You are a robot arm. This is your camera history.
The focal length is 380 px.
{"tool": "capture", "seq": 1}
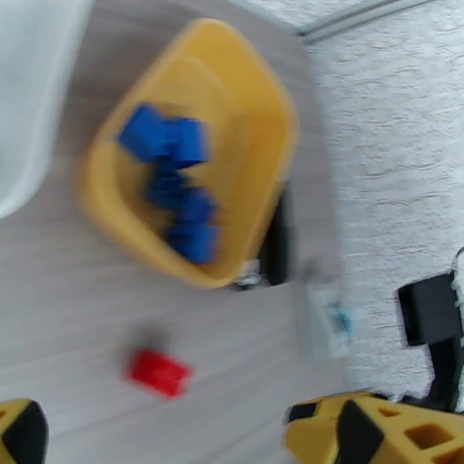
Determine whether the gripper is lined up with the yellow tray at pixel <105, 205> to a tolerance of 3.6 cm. No.
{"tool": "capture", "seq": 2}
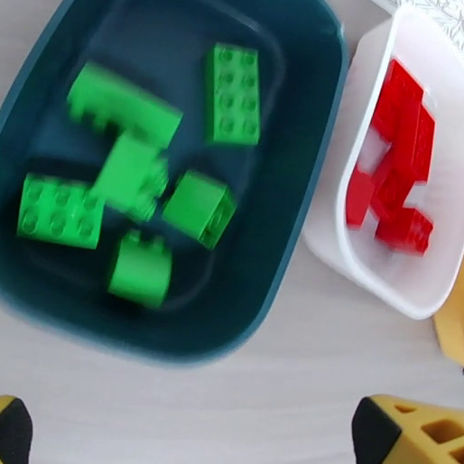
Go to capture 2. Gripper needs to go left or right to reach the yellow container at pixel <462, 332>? Right.
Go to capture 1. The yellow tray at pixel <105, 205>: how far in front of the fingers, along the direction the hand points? 17.3 cm.
